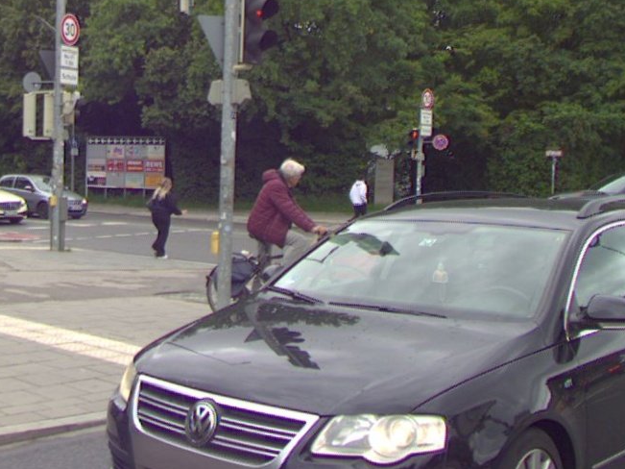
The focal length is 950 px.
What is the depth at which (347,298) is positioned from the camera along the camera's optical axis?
15.7 ft

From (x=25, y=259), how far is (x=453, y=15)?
32573 mm

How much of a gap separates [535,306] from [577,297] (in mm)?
205

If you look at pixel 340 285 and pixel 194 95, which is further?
pixel 194 95

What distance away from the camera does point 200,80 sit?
35702 millimetres

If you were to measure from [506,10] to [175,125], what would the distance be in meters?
15.1

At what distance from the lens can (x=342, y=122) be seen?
37.7m

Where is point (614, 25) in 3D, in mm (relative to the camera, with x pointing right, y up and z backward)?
(11650, 8071, -41761)

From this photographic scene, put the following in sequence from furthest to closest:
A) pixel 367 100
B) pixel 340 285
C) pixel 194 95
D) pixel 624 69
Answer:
pixel 624 69, pixel 367 100, pixel 194 95, pixel 340 285

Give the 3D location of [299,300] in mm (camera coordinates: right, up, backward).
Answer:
(-78, -307, -4777)

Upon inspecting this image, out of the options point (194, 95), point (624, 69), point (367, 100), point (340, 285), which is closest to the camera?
point (340, 285)

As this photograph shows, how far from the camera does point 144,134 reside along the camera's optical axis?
4166 cm

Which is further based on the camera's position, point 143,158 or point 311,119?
point 143,158

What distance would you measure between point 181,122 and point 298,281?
3251 centimetres

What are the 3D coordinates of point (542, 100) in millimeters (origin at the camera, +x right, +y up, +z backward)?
(8861, 5192, -41282)

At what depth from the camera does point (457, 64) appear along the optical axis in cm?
4445

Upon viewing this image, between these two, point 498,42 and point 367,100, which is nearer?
point 367,100

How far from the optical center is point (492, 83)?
43.1 metres

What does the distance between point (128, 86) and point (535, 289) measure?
37.3 meters

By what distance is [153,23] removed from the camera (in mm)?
37376

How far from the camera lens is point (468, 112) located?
39.8m

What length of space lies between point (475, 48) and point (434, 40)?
5.15 m

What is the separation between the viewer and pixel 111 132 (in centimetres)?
4974
